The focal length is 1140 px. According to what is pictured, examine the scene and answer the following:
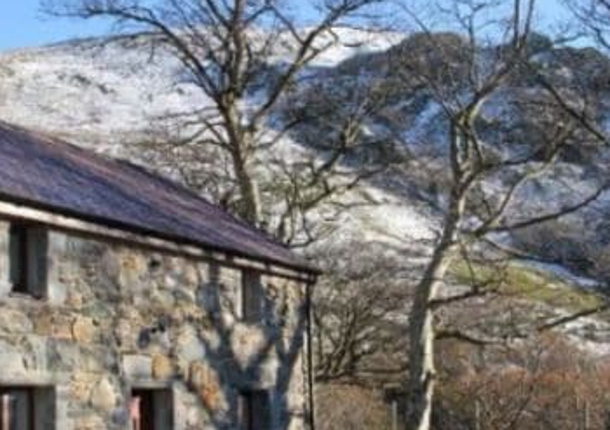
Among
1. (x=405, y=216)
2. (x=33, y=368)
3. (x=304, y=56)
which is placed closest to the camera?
(x=33, y=368)

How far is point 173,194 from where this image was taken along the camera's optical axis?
16.8 m

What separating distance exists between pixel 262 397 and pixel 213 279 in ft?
6.64

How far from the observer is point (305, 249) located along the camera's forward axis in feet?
93.3

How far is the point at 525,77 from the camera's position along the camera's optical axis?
2205 cm

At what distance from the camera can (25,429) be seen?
1128cm

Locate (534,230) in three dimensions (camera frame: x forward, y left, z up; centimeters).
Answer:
(3196, -639, -44)

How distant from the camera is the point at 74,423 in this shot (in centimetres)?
1156

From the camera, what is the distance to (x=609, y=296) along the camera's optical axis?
26.5m

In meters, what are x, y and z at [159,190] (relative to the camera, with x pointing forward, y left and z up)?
(16.36, 2.08, 0.35)

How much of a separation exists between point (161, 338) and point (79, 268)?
169cm

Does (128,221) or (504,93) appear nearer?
(128,221)

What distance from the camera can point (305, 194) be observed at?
977 inches

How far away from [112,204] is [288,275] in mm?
3638

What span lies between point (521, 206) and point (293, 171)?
548 cm

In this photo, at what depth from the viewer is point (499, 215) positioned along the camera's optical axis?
72.1 ft

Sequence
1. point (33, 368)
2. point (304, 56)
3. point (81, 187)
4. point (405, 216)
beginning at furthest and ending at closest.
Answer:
1. point (405, 216)
2. point (304, 56)
3. point (81, 187)
4. point (33, 368)

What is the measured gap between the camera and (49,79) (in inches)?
2957

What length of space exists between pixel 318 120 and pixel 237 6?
3.09 metres

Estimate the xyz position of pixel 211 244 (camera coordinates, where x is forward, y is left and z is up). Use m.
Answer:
(13.87, 1.13, -0.36)

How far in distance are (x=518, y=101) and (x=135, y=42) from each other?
8.50 meters

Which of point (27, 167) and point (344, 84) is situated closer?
point (27, 167)

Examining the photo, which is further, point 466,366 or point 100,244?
point 466,366
